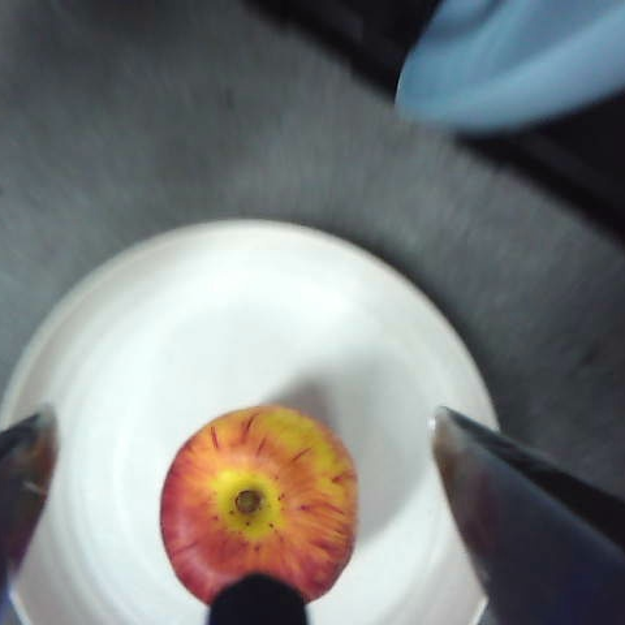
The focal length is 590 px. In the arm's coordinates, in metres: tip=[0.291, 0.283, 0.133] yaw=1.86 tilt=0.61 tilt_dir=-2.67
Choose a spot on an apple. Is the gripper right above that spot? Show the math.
Apple: at (259, 518)
Going straight down, the gripper lands at: (267, 431)
Gap right in the image ≈ -0.003 m
Gap up in the image ≈ -0.026 m
Image right, in the arm's axes = (cos(yaw), sin(yaw)) = (cos(1.86), sin(1.86)) = (-0.285, 0.958)
Image up, in the arm's axes = (-sin(yaw), cos(yaw)) = (-0.958, -0.285)
Move = gap right × image right + gap up × image up = -0.003 × (-0.285, 0.958) + (-0.026) × (-0.958, -0.285) = (0.026, 0.005) m
Target = tip + move = (0.291, 0.283) + (0.026, 0.005) = (0.317, 0.288) m
Distance to move = √(0.026² + 0.005²) = 0.026 m
Lined up (within 0.02 m)? 0.026 ≥ 0.02, so no
